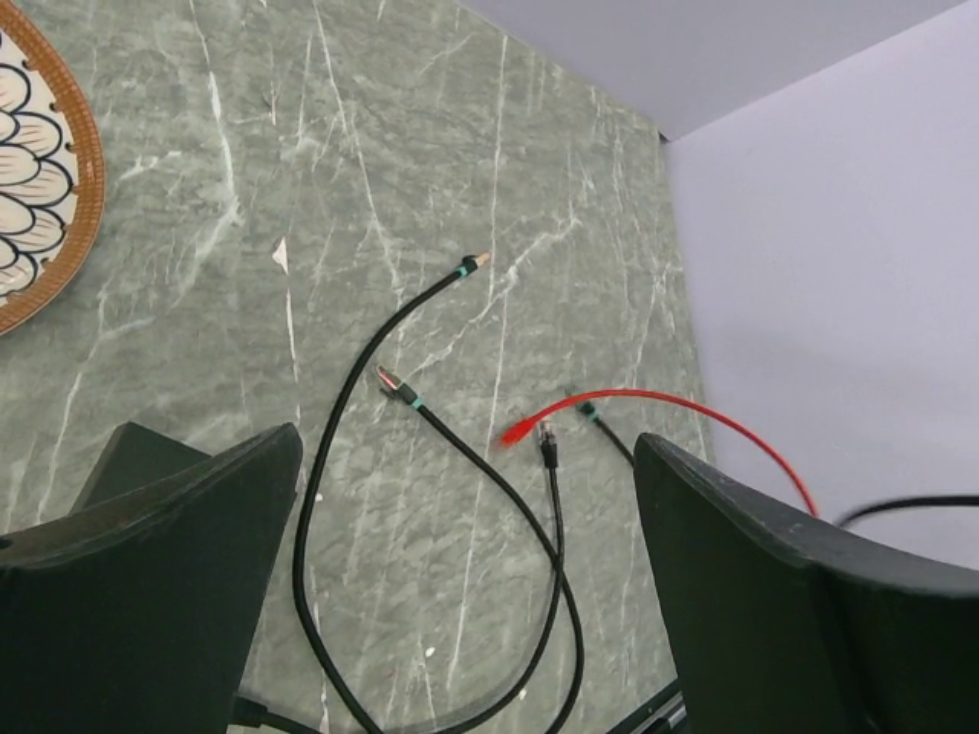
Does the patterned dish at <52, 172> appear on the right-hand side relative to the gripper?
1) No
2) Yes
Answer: 1) No
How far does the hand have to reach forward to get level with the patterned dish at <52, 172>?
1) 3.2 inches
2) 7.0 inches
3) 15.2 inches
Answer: 2) 7.0 inches
